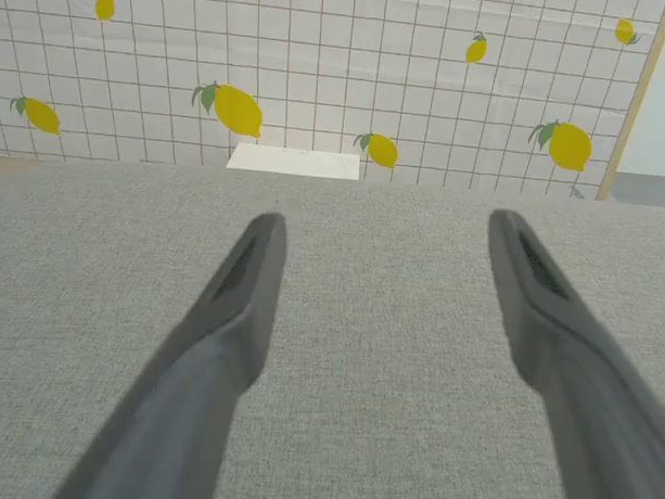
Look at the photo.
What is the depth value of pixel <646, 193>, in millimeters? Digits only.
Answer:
1152
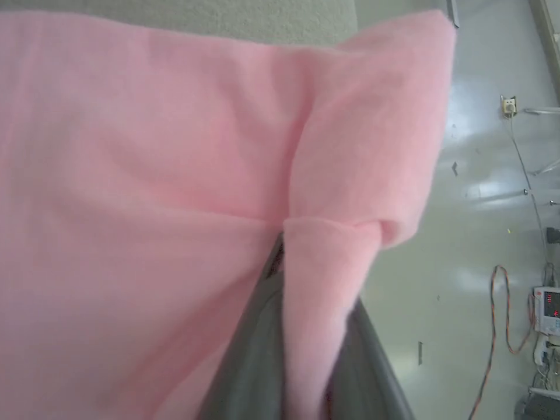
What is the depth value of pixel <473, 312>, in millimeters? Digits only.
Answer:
1065
